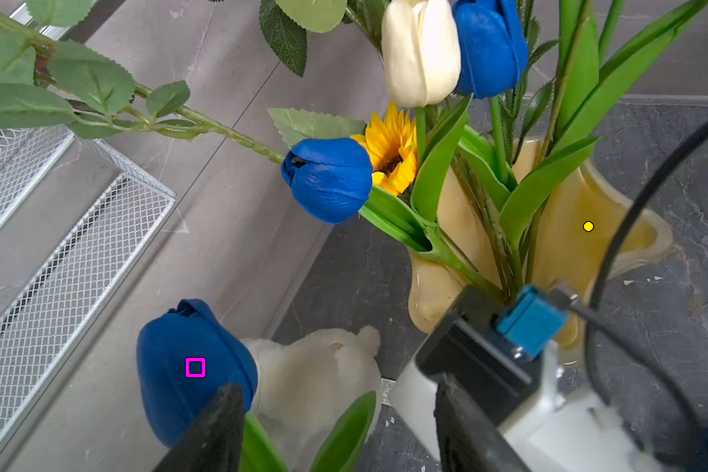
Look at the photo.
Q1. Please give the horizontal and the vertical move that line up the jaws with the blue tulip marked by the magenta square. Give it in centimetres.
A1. Left 4.4 cm, up 0.0 cm

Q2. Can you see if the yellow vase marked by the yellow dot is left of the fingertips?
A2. No

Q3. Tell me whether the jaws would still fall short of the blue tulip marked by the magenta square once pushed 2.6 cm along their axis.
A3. No

